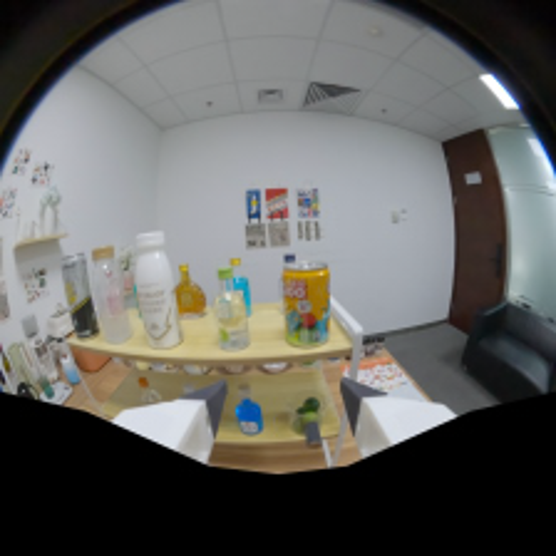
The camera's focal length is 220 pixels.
Question: Reading the photo as a north-up map, which of the tall white bottle located at (155, 284) or the small blue bottle located at (246, 413) would you reach first when walking in from its southern edge?
Answer: The small blue bottle.

Question: If this photo were printed on thin paper and viewed through the back against a light, would the tall white bottle located at (155, 284) appear to the right or left of the small blue bottle located at (246, 413)?
Answer: Right.

Question: Is the list [the tall white bottle located at (155, 284), the small blue bottle located at (246, 413)] already sorted by image x from largest to smallest, with x growing rightward?
Answer: No.

Question: Suppose the image is mirrored top-to-bottom; is the tall white bottle located at (155, 284) then positioned higher in it than the small blue bottle located at (246, 413)?
Answer: No.

